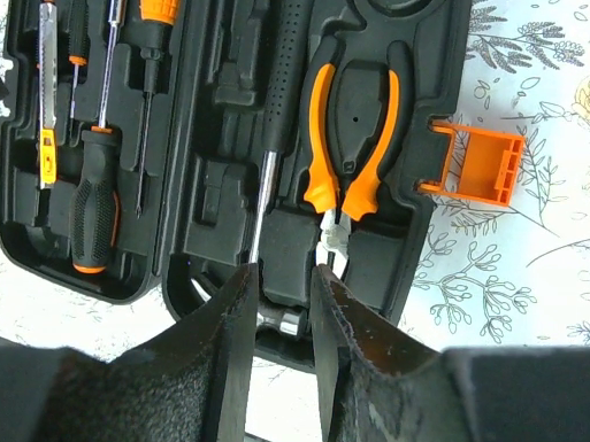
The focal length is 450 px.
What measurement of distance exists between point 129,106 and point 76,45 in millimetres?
60

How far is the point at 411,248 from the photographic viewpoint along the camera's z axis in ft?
0.729

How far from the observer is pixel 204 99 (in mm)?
261

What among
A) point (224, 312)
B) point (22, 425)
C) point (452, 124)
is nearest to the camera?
point (22, 425)

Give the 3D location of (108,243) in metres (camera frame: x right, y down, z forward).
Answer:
(-0.126, 0.016, 0.300)

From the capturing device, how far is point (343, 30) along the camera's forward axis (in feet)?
0.803

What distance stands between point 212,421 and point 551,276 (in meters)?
0.222

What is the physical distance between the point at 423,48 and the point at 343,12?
4.9cm

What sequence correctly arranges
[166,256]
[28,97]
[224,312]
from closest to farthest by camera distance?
[224,312]
[166,256]
[28,97]

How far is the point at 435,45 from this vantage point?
213 millimetres

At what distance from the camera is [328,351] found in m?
0.082

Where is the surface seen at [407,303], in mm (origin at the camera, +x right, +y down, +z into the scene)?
(64, 47, 258)

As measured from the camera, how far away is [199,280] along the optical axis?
27.7 cm

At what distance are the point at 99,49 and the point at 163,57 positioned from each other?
0.167 feet

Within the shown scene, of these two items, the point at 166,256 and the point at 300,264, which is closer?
the point at 300,264

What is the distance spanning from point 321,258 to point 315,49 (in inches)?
4.47

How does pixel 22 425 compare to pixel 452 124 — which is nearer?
pixel 22 425

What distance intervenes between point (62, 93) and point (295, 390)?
253 millimetres

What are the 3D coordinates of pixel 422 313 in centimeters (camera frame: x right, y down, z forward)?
(7.2, 5.3, 25.5)

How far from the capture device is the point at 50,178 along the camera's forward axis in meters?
0.312

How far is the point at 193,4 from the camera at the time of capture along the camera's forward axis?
25.2 centimetres

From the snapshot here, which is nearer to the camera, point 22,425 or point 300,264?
point 22,425

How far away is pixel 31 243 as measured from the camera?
0.338 meters
